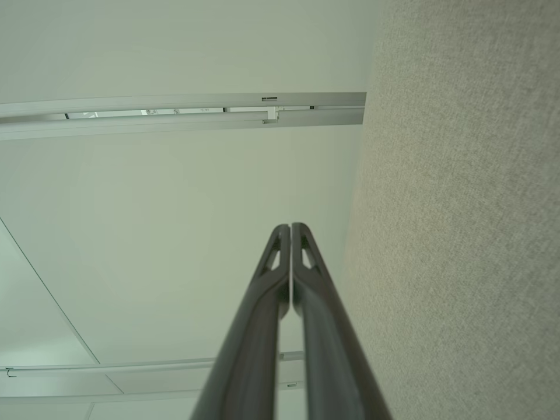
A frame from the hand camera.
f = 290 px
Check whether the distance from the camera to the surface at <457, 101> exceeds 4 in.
yes
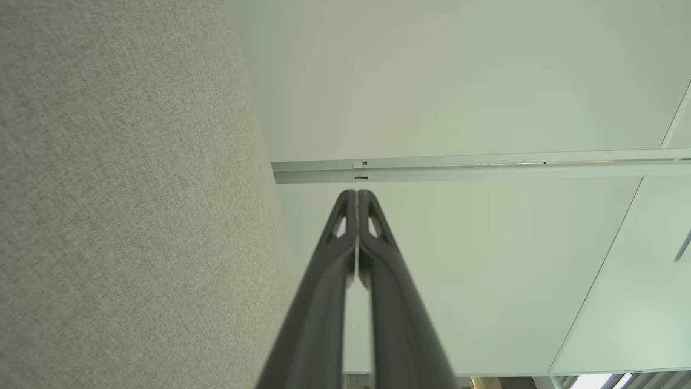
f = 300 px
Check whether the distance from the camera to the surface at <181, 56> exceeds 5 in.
yes
